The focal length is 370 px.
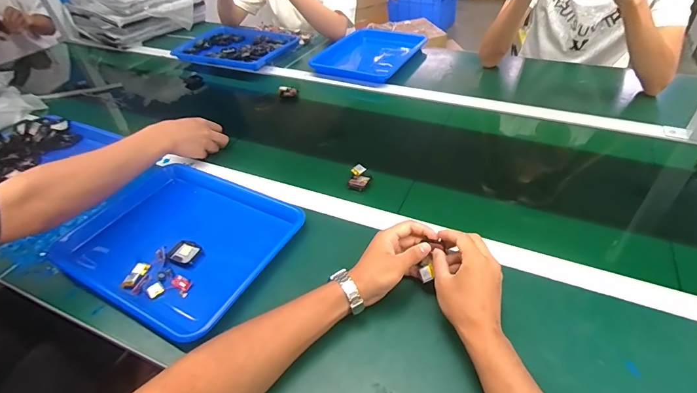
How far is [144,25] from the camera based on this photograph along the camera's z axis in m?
1.270

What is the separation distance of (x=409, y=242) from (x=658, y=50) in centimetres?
69.7

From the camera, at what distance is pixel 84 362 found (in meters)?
0.716

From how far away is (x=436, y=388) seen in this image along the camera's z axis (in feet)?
1.366

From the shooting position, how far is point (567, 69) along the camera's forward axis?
99.8 cm

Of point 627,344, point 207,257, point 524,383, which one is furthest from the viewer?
point 207,257

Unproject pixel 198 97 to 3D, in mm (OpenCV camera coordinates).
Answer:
(-544, -364, 1427)

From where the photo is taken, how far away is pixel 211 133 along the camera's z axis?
75.0 centimetres

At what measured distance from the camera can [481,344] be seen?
1.251ft

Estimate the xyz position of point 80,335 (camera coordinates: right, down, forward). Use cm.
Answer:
(-47.3, 24.7, 71.5)

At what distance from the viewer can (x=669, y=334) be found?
0.411 m

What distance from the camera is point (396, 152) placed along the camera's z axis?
40.84 inches

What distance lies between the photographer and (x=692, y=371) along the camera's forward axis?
382 mm

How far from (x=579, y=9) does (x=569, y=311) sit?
0.805 metres

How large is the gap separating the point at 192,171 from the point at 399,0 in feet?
7.786

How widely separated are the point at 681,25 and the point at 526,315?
79.0 centimetres

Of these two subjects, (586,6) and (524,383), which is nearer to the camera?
(524,383)

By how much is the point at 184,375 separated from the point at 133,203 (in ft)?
1.294

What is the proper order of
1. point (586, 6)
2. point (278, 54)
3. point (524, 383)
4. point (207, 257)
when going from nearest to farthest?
point (524, 383) → point (207, 257) → point (586, 6) → point (278, 54)

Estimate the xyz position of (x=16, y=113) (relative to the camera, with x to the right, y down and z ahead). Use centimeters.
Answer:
(-76.5, -19.3, 93.8)

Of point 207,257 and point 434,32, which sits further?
point 434,32

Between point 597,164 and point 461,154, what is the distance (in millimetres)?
339

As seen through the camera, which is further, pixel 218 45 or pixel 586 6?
pixel 218 45
